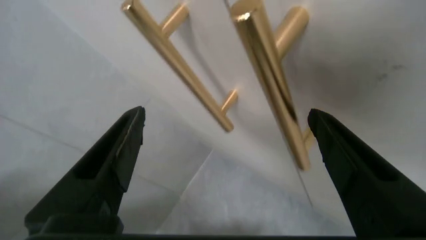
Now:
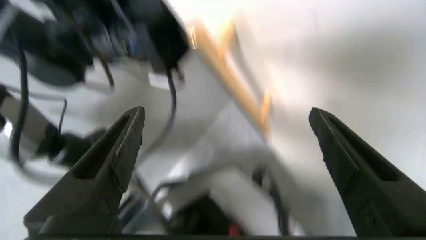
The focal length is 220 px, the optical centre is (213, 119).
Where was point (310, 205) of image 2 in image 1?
out of view
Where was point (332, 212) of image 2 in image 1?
out of view
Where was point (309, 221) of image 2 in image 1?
out of view
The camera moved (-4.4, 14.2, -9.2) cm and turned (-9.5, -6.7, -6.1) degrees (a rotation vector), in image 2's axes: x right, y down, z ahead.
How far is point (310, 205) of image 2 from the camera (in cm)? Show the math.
In image 1: out of view, so can't triangulate
Estimated depth ≈ 67.1 cm
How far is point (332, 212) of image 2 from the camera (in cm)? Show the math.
In image 1: out of view, so can't triangulate
Estimated depth ≈ 63.3 cm
